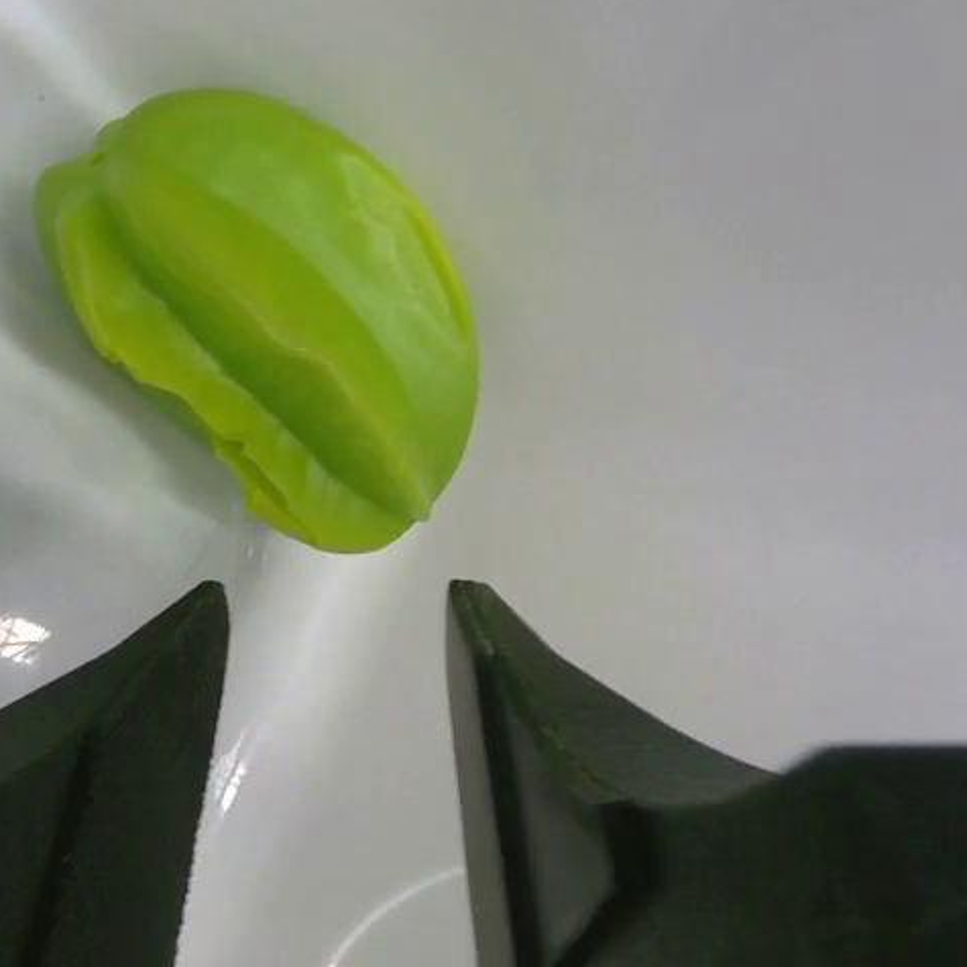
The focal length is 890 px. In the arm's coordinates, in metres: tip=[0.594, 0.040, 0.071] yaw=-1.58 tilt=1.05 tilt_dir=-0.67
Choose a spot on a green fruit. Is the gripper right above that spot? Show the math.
Green fruit: at (247, 259)
Spot straight below the gripper: (173, 560)
Offset right in the image ≈ -0.016 m, ignoring height (the point only appears right of the landing spot because of the viewpoint)
Offset up in the image ≈ 0.054 m
Image right, in the arm's axes = (cos(yaw), sin(yaw)) = (cos(-1.58), sin(-1.58)) = (-0.009, -1.000)
Image up, in the arm's axes = (-sin(yaw), cos(yaw)) = (1.000, -0.009)
Move = offset right · image right + offset up · image up = -0.016 · (-0.009, -1.000) + 0.054 · (1.000, -0.009) = (0.054, 0.016) m
New position = tip + move = (0.594, 0.040) + (0.054, 0.016) = (0.648, 0.056) m
Distance to move = √(0.054² + 0.016²) = 0.056 m
Lined up (within 0.02 m)? 0.056 ≥ 0.02, so no
